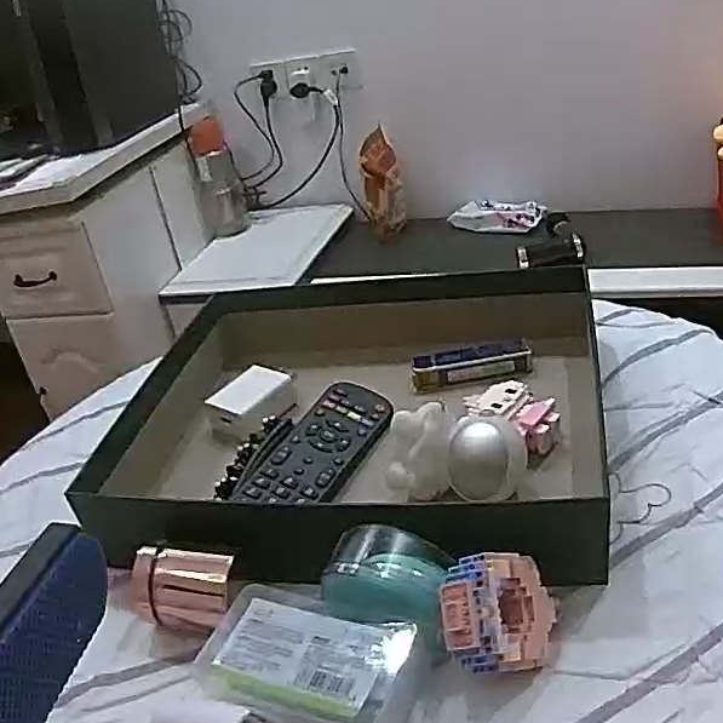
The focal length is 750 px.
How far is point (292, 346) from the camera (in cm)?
56.1
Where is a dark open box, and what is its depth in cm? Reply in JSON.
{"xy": [331, 523], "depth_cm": 33.4}
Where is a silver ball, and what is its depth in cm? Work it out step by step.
Location: (488, 459)
Edges: (447, 457), (527, 457)
Span in the image = 527 - 447 = 80 px
True span: about 4.1 cm
Depth = focal length * true span / span in the image = 750 * 4.1 / 80 = 38.4 cm
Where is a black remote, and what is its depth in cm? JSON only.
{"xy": [313, 445], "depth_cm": 43.1}
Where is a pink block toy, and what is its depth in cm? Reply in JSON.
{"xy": [497, 610], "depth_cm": 28.2}
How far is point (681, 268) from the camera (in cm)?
125.6
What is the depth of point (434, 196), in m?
1.63
